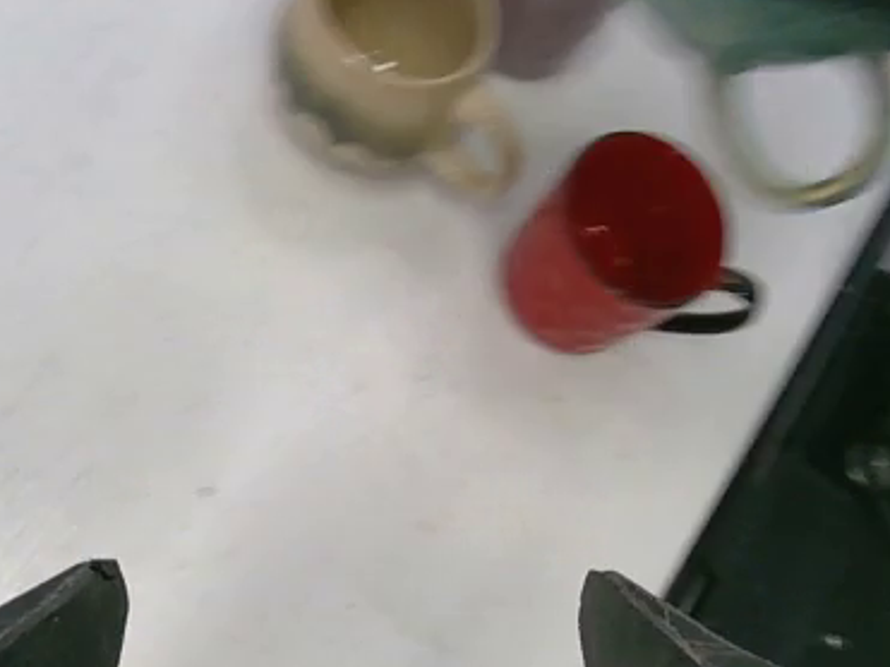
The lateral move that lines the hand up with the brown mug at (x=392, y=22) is 0.006 meters to the right.
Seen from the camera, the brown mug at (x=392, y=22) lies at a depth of 0.473 meters.
